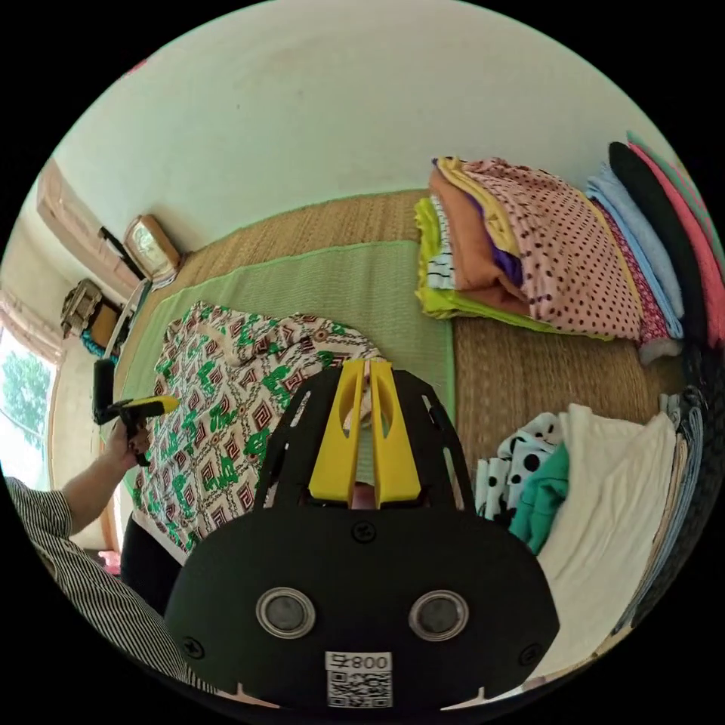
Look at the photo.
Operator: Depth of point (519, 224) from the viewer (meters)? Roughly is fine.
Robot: 0.14
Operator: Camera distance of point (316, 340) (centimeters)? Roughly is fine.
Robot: 30
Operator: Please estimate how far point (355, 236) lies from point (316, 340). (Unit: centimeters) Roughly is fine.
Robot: 25
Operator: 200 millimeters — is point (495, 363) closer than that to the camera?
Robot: No.
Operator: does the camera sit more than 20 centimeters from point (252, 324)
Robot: Yes.
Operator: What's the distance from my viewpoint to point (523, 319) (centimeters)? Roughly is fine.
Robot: 21
